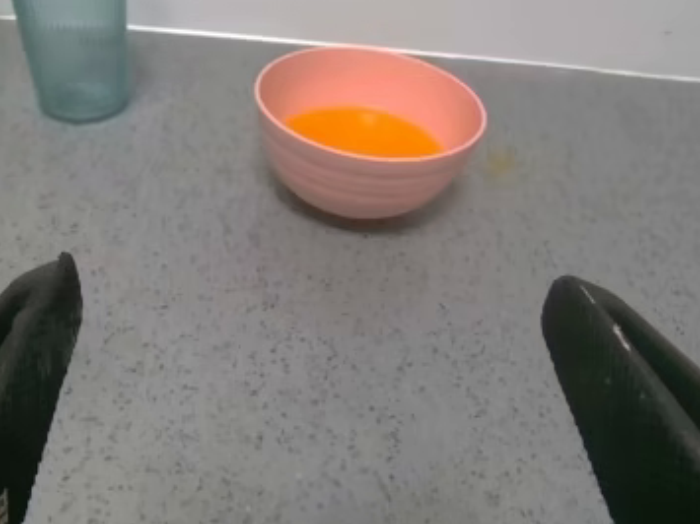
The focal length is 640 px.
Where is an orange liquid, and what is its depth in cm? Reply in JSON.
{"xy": [361, 131], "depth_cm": 46.4}
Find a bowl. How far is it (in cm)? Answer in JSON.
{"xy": [361, 186], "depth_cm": 37.7}
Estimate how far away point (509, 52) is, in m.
0.623
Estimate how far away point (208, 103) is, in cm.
53.4
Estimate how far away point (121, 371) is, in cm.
33.0
